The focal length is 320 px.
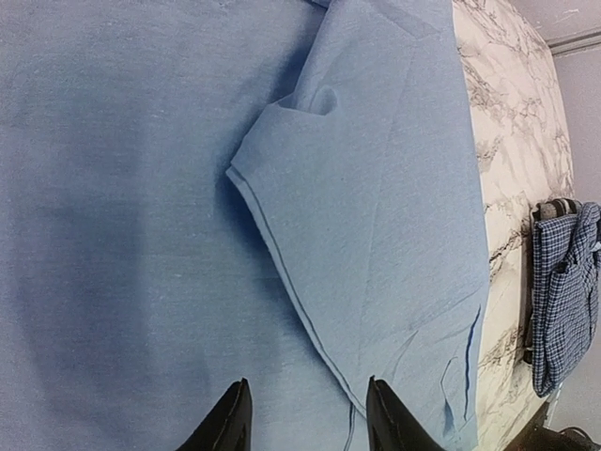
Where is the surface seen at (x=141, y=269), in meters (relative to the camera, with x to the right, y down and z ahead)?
(-0.067, 0.015, 0.117)

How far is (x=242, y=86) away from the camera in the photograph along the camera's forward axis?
0.440ft

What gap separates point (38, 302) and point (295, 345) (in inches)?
4.85

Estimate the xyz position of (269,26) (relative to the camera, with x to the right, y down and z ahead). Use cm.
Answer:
(-1.9, -10.5, 13.8)

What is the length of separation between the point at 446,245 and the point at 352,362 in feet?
0.329

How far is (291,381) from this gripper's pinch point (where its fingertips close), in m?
0.066

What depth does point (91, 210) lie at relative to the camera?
10.5 cm

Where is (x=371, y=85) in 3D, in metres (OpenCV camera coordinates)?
(0.036, -0.082, 0.163)

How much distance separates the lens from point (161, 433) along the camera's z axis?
120 mm

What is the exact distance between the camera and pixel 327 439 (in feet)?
0.544

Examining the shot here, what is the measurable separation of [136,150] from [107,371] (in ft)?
0.310

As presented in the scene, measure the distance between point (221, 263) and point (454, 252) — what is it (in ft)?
0.525

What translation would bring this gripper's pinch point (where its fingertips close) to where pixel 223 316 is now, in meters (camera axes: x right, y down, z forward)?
(-0.039, -0.015, 0.043)

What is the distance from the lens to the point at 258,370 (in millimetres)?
144

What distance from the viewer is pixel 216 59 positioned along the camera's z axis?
12.7 cm

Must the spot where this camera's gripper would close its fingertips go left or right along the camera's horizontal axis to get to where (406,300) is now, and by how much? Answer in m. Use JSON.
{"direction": "right", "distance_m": 0.060}

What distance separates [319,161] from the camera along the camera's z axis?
0.143 metres

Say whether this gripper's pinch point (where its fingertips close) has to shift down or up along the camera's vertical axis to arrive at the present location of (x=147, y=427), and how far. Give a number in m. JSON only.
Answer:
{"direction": "down", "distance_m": 0.038}

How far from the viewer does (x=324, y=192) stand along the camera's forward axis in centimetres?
14.6

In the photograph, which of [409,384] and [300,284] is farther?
[409,384]

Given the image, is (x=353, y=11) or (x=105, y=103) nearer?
(x=105, y=103)

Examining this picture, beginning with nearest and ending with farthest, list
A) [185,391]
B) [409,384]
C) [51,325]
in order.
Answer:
[51,325] → [185,391] → [409,384]

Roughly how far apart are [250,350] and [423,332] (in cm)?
11.8

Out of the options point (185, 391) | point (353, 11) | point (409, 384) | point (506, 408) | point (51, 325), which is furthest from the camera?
point (506, 408)

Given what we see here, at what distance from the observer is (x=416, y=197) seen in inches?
7.25

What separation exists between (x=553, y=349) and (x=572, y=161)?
15.85 inches
